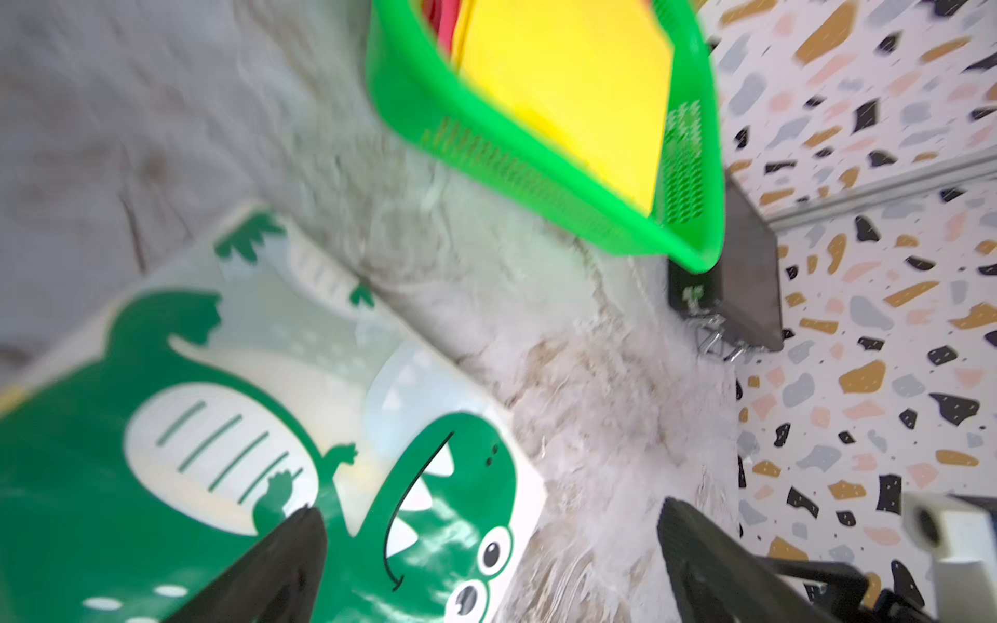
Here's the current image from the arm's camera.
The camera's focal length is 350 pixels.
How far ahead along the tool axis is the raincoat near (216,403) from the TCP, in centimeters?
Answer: 4.5 cm
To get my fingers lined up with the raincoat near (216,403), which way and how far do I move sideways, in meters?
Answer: left by 0.107 m
